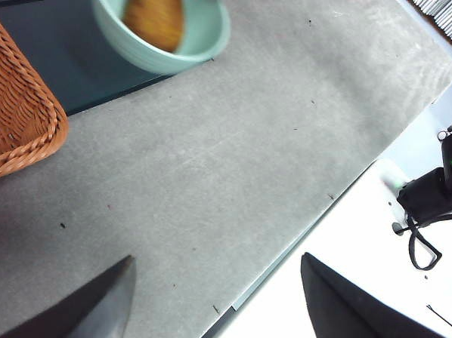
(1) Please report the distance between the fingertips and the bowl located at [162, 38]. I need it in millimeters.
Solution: 342
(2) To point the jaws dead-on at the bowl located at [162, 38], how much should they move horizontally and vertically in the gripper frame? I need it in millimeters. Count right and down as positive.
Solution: [-67, -87]
